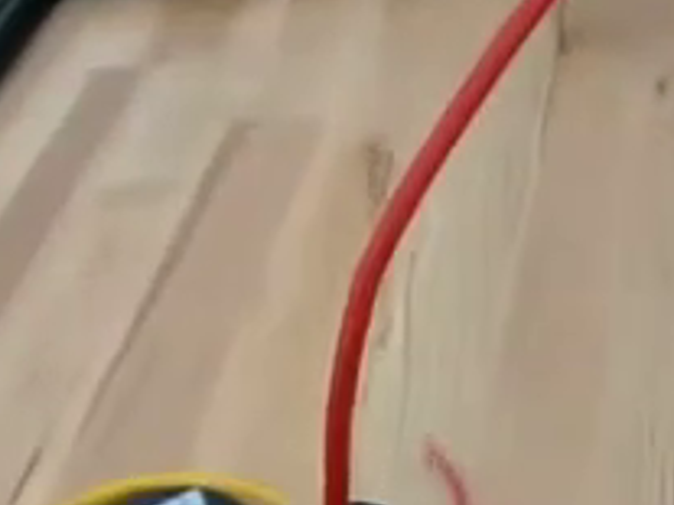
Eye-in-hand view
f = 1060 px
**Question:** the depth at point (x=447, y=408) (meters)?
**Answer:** Point (x=447, y=408) sits about 0.316 meters away.

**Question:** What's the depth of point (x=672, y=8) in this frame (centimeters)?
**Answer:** Roughly 44.9 centimeters from the viewpoint.

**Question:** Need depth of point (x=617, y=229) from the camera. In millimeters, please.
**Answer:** It's roughly 360 millimeters from the lens.

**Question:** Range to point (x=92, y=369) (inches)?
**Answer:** I'd say 14.2 inches.

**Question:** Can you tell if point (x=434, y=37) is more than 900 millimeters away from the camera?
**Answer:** no

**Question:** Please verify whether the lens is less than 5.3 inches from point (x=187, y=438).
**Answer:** no

